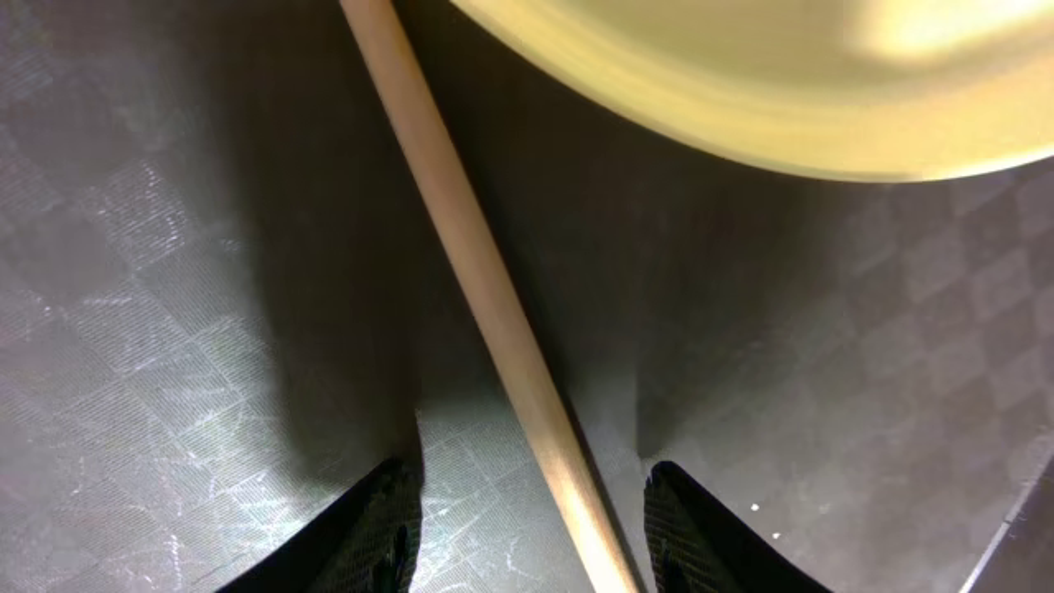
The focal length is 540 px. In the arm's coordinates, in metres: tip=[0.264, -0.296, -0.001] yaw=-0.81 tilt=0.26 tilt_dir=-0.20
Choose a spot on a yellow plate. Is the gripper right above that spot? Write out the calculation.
Yellow plate: pixel (835, 89)
Going straight down, the gripper lands at: (519, 464)
Gap right in the picture ≈ 0.049 m
Gap up in the picture ≈ 0.067 m
Picture right, in the arm's axes = (cos(yaw), sin(yaw)) = (cos(-0.81), sin(-0.81)) = (0.689, -0.724)
Picture up, in the arm's axes = (-sin(yaw), cos(yaw)) = (0.724, 0.689)
Move = gap right × picture right + gap up × picture up = 0.049 × (0.689, -0.724) + 0.067 × (0.724, 0.689) = (0.082, 0.011) m
Goal = tip + move = (0.264, -0.296) + (0.082, 0.011) = (0.346, -0.285) m
Length of the move = √(0.082² + 0.011²) = 0.083 m
Lined up (within 0.02 m)? 0.083 ≥ 0.02, so no
